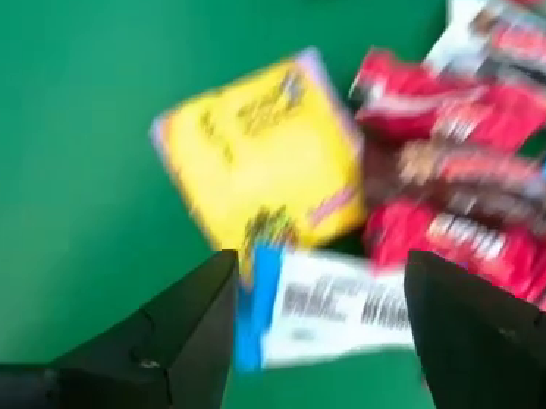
- How far off is the spot at (x=464, y=57) from whoever took this picture? Measure in cm.
= 21.0
- Which one's nearer, the spot at (x=523, y=343) or the spot at (x=239, y=392)?
= spot at (x=523, y=343)
- How far into the scene is the spot at (x=333, y=380), counting from the camera? Measure in cm.
= 20.7
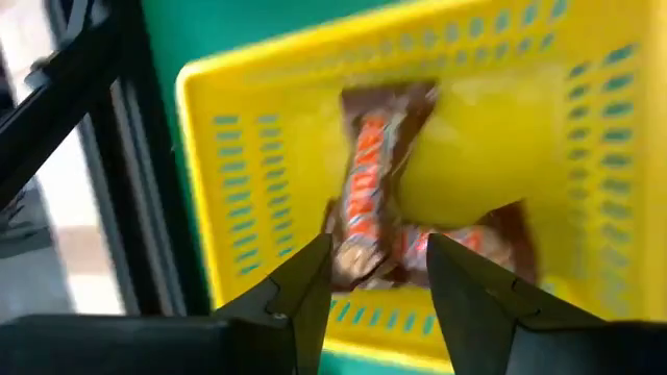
- How far off is the spot at (x=355, y=95) from whoever took this picture? Measure in cm.
= 14.6
- Which one's nearer, the spot at (x=249, y=256) or the spot at (x=536, y=71)?
= spot at (x=536, y=71)
- How far into the scene is the spot at (x=501, y=225), counting from the camera? Measure in cm.
= 13.3
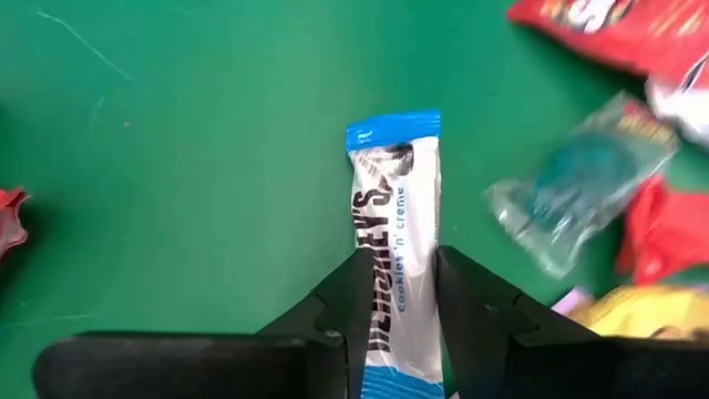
- How far off is the spot at (x=132, y=180) from whoever took this picture? Measure in cm.
= 12.7
- How far into the scene is the spot at (x=440, y=64), counting from the camera? Measure in cm.
= 14.8
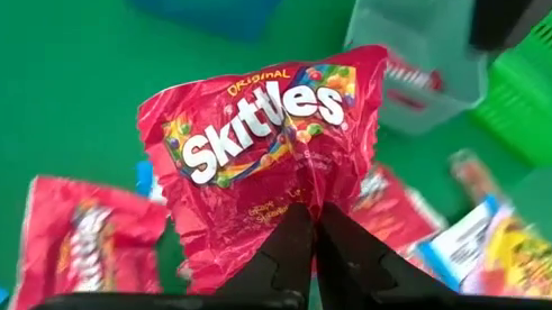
- How far off is the spot at (x=181, y=191) from whoever took this picture? Measure in cm.
= 11.7
- How far into the scene is the spot at (x=507, y=264), counting from the camera? Measure in cm.
= 24.1
